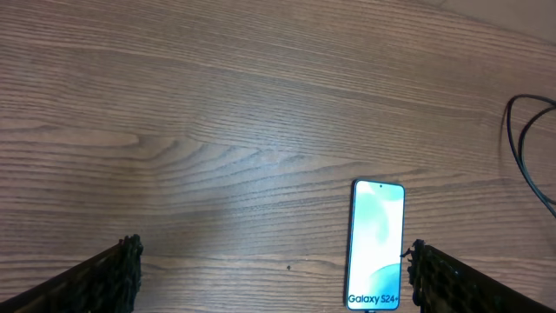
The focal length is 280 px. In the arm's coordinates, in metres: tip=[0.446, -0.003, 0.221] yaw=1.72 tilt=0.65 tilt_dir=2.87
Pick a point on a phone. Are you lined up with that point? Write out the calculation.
Phone: at (373, 275)
Spot straight below the gripper: (215, 213)
Error right in the image ≈ 0.194 m
Error up in the image ≈ -0.077 m
Image right, in the arm's axes = (cos(yaw), sin(yaw)) = (cos(1.72), sin(1.72)) = (-0.149, 0.989)
Image up, in the arm's axes = (-sin(yaw), cos(yaw)) = (-0.989, -0.149)
Move = error right × image right + error up × image up = 0.194 × (-0.149, 0.989) + (-0.077) × (-0.989, -0.149) = (0.047, 0.203) m
Target = tip + move = (0.446, -0.003) + (0.047, 0.203) = (0.493, 0.200) m
Length of the move = √(0.047² + 0.203²) = 0.208 m
Lined up (within 0.02 m)? 0.208 ≥ 0.02, so no
